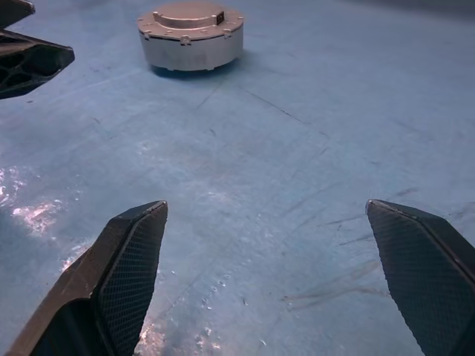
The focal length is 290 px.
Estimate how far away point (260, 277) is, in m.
0.129
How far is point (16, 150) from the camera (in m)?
0.196
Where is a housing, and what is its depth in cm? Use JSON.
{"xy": [190, 33], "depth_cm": 24.6}
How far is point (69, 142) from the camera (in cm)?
20.0
